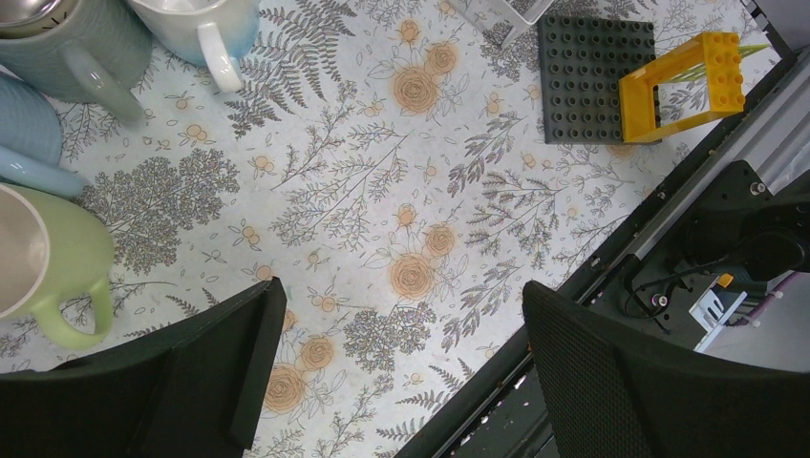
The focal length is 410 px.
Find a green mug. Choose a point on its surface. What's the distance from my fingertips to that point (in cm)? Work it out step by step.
Where the fingertips would meet: pixel (400, 285), depth ≈ 14.9 cm
Green mug: pixel (57, 248), depth ≈ 23.7 cm
Ahead = object depth - fingertip depth = 23.7 - 14.9 = 8.8 cm
Right of the fingertips ≈ -20.1 cm
Down from the fingertips ≈ -1.0 cm
Distance = √(ahead² + right² + down²) = √(8.8² + (-20.1)² + (-1.0)²) = 22.0 cm
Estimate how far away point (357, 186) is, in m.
0.367
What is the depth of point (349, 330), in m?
0.359
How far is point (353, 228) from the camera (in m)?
0.364
